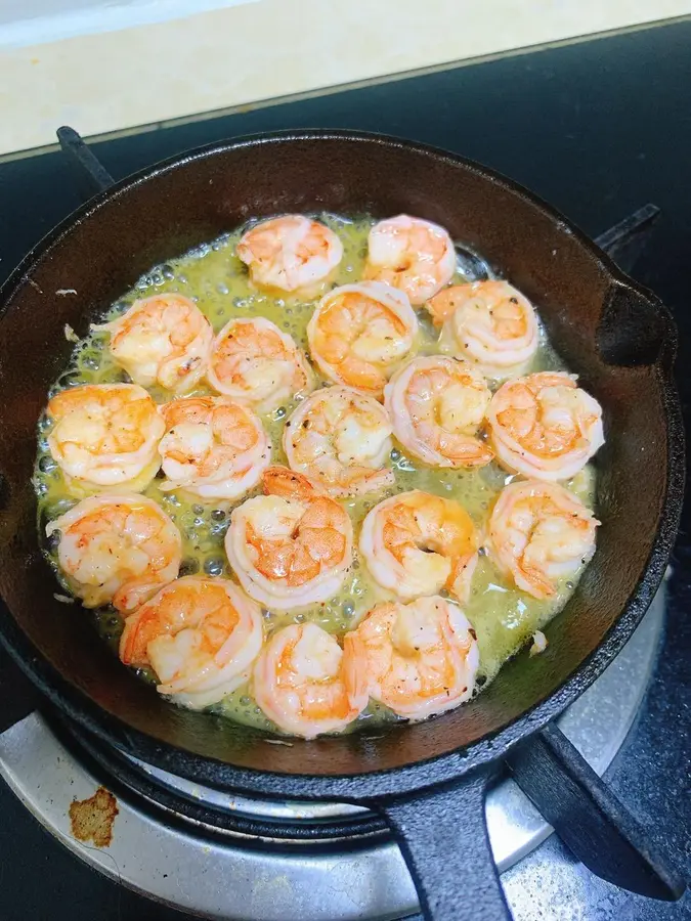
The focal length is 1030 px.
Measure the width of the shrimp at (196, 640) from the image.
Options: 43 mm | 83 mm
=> 43 mm
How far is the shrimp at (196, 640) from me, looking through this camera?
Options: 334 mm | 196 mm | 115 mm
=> 334 mm
